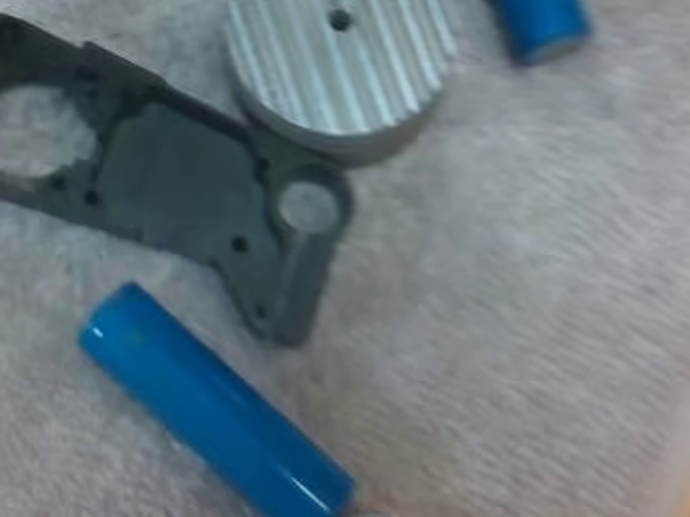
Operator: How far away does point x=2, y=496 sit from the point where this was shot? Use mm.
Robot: 247 mm.
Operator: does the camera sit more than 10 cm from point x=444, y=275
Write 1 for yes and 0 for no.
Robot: 1
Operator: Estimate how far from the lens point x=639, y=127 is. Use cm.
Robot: 26.7 cm.
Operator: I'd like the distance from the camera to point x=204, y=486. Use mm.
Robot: 249 mm.
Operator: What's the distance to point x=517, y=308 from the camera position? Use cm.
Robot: 25.8 cm.
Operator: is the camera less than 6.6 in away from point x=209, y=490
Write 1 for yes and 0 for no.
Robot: 0
